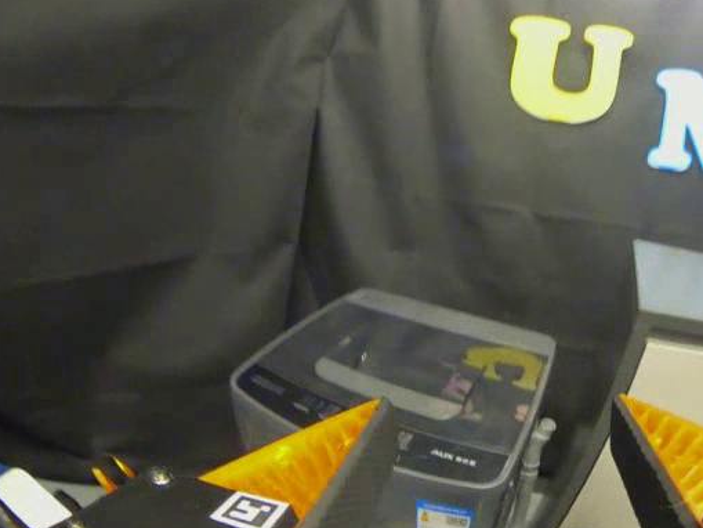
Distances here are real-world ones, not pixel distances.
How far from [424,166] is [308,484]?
0.488 meters

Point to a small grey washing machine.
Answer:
(413, 420)

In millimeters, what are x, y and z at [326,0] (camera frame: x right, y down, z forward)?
(-65, -390, 513)

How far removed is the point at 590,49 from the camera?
0.455 m

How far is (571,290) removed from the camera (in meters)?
0.511

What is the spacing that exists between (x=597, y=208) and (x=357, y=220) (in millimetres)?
301

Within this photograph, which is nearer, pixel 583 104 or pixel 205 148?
pixel 583 104

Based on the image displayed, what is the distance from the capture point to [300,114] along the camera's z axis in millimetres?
556

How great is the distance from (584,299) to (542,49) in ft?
1.234

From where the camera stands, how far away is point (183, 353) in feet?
2.120

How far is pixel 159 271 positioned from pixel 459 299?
1.402 feet

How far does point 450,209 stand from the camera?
0.540 meters

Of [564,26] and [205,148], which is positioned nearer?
[564,26]

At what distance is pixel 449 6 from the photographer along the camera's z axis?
1.588 feet

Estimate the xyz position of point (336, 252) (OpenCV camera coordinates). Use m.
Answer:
(-0.020, -0.017, 0.587)

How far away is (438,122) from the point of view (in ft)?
1.722

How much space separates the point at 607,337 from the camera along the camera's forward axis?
0.500 metres
